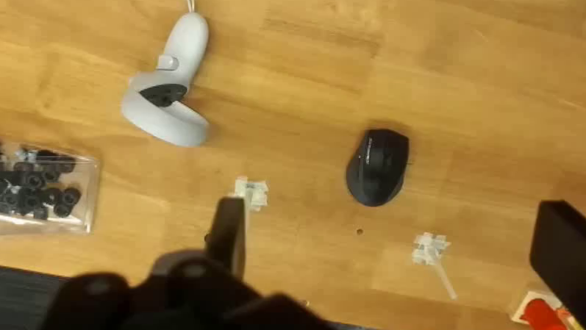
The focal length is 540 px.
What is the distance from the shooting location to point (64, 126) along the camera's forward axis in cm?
61.3

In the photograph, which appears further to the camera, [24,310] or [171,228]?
[24,310]

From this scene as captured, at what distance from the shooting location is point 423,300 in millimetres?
758

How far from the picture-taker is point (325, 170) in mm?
660

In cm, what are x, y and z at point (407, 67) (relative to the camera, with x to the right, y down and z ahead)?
(13.0, -11.1, 61.2)

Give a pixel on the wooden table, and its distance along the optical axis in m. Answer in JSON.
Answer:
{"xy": [473, 72], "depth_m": 0.620}

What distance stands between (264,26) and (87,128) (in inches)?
9.25

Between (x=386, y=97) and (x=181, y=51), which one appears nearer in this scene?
(x=181, y=51)

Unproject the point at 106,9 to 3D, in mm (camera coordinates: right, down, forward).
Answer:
(-195, -163, 561)

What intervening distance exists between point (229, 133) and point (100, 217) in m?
0.197

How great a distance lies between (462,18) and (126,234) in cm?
47.6

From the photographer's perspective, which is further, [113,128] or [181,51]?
[113,128]

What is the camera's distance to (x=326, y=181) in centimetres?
66.7

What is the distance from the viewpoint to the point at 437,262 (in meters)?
0.731

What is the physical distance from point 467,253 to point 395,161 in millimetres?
189

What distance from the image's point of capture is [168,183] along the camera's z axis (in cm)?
65.4

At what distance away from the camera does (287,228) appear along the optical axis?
69.3cm

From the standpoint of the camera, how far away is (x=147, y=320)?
110mm
